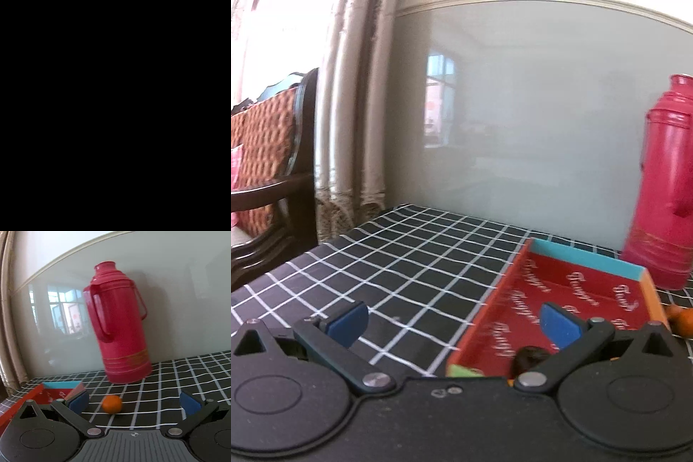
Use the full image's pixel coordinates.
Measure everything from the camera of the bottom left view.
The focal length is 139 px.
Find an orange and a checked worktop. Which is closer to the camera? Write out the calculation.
Orange: at (112, 404), depth ≈ 26.0 cm
Checked worktop: at (218, 371), depth ≈ 32.7 cm
Compare the depths: 26.0 < 32.7
Closer to the camera: orange
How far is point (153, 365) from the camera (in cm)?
46.7
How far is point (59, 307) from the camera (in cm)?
52.1
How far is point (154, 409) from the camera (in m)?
0.259
